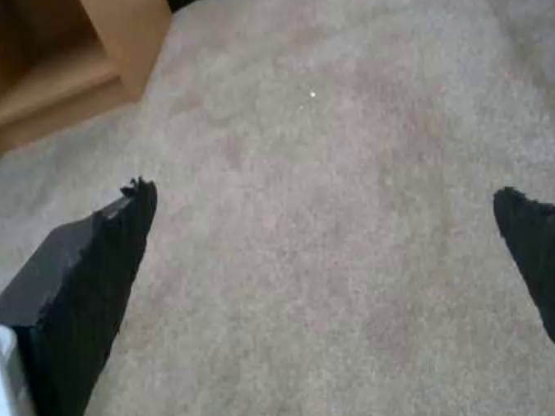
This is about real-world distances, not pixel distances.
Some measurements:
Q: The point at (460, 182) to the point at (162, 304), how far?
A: Roughly 38 centimetres
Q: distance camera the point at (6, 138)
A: Roughly 94 centimetres
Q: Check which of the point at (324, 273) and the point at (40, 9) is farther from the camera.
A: The point at (40, 9)
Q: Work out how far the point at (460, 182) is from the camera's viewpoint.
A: Roughly 46 centimetres
